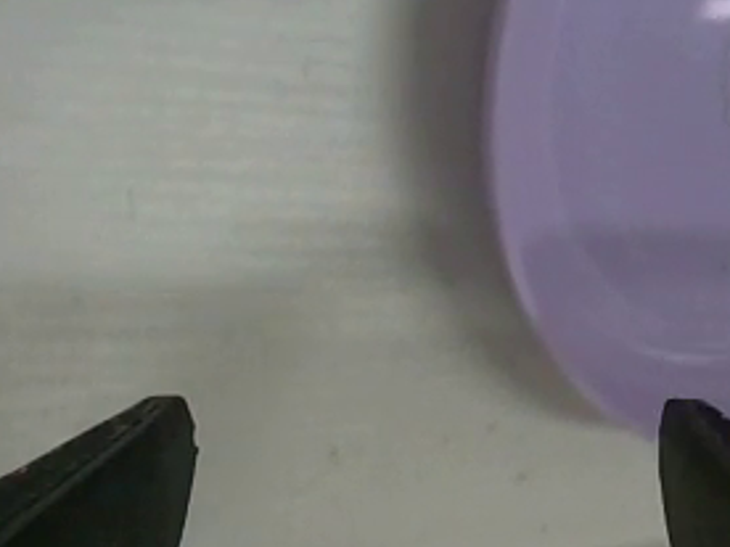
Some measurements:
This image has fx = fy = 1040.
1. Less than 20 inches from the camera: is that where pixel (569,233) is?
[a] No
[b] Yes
b
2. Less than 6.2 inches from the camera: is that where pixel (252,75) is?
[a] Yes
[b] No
b
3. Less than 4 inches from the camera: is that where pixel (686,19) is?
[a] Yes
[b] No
b
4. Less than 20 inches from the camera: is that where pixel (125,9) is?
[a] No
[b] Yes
b
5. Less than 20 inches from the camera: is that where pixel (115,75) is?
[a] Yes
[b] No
a
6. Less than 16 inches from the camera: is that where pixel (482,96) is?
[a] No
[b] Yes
b
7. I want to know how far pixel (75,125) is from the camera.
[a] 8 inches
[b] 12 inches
a
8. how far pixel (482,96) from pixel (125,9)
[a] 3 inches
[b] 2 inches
a
